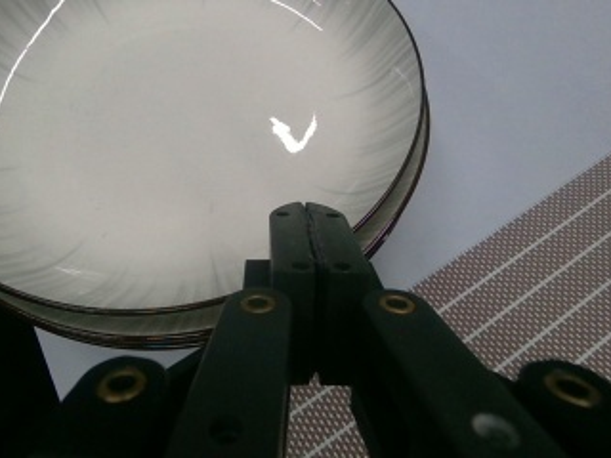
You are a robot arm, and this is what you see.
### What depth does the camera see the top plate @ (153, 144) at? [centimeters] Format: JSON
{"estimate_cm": 17.5}

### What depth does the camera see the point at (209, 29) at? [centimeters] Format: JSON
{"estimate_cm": 19.5}

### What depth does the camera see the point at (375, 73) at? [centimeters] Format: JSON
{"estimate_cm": 17.1}

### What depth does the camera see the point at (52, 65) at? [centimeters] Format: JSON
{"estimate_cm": 18.2}

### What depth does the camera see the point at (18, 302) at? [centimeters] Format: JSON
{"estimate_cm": 11.3}

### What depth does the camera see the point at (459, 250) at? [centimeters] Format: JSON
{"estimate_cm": 16.3}

